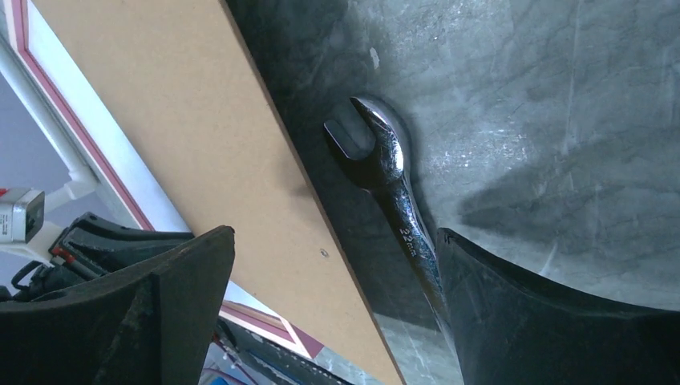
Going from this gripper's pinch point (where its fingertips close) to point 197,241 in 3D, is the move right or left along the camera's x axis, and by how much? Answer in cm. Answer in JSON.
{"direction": "left", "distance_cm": 4.7}

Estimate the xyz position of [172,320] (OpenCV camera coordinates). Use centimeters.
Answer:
(-4.9, 3.6, 9.7)

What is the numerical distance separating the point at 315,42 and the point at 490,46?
0.077 metres

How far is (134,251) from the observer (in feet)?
1.191

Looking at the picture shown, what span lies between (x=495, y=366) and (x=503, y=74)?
8.7cm

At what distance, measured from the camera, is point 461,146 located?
0.135 m

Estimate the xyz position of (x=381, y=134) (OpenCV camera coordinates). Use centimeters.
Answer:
(1.5, -2.4, 14.5)

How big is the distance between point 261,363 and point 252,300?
0.228 metres

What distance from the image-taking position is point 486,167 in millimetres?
133

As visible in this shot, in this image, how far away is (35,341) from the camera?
0.180 feet

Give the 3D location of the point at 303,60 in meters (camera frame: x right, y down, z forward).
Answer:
(-0.020, -0.062, 0.165)

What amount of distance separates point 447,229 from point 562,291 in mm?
60

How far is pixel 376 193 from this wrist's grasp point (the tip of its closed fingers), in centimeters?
3.1

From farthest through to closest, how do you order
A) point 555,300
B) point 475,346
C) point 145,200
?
point 145,200
point 475,346
point 555,300

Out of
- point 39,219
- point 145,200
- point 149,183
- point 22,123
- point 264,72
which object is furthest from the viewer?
point 22,123

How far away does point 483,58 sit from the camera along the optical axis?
113mm

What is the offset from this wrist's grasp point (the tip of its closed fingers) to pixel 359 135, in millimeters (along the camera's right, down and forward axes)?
(12, -45, 17)

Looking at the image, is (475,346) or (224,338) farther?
(224,338)

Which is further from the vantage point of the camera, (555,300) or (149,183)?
(149,183)

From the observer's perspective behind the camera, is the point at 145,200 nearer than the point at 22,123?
Yes

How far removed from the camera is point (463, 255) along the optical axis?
113 mm

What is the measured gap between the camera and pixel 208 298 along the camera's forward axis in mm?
122

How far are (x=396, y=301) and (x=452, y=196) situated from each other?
9.8cm

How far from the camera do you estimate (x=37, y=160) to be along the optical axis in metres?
0.715

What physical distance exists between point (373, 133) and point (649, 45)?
0.097m

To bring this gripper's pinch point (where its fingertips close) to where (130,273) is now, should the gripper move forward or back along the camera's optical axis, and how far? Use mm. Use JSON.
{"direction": "back", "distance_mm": 57}

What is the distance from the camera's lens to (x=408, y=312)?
218 mm
